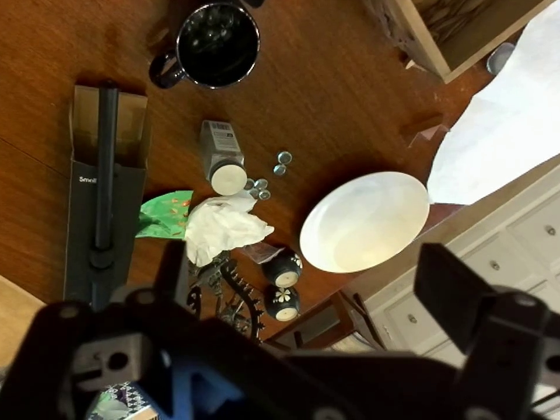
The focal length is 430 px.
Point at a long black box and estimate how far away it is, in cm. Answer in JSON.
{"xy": [81, 226], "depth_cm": 55.1}
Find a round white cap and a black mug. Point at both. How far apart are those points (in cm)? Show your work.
Round white cap: at (229, 178), depth ≈ 49.4 cm
Black mug: at (219, 46), depth ≈ 48.1 cm
Difference across the image ≈ 14.8 cm
Depth difference = 49.4 − 48.1 = 1.3 cm
Distance = √(difference across the image² + depth difference²) = √(14.8² + 1.3²) = 14.9 cm
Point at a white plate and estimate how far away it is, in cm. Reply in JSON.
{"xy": [366, 221], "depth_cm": 72.4}
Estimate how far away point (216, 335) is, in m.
0.092
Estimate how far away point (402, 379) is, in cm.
8.9
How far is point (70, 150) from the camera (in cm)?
55.6
